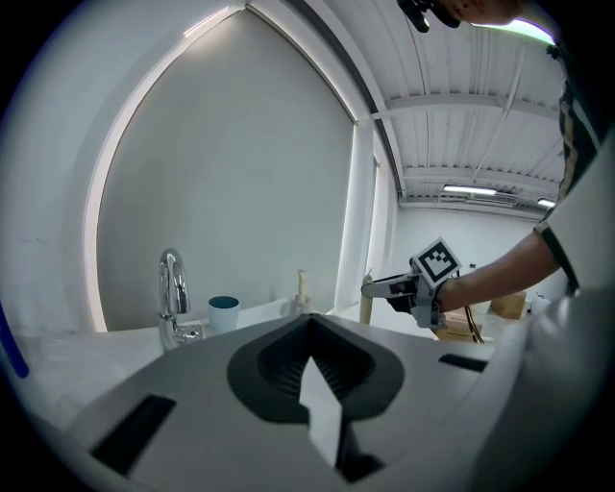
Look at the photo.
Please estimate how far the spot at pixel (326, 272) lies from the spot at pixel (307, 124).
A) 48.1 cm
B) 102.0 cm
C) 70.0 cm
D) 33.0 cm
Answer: B) 102.0 cm
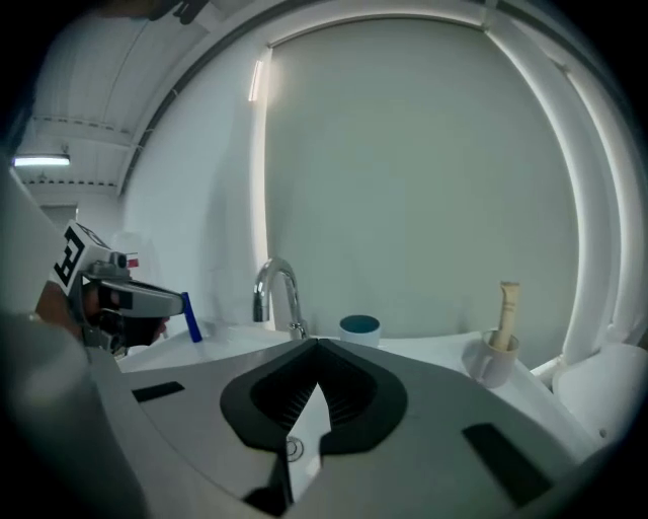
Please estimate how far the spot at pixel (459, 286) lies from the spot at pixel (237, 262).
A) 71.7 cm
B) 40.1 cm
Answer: A) 71.7 cm
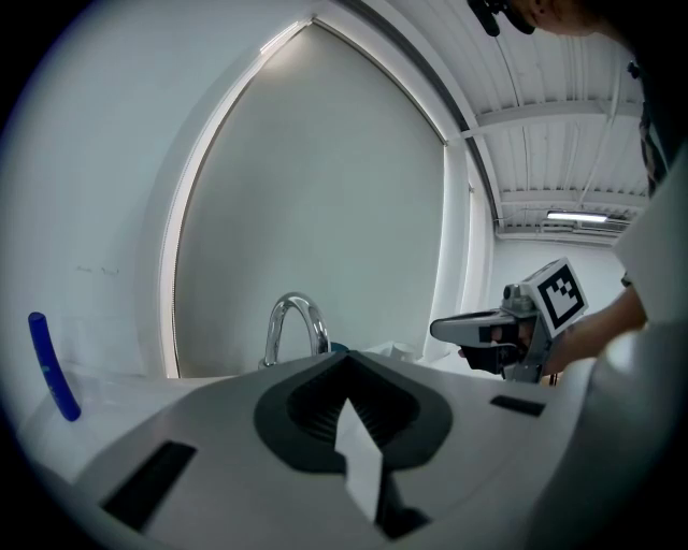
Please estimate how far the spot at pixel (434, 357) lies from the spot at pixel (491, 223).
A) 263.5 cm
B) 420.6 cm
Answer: A) 263.5 cm
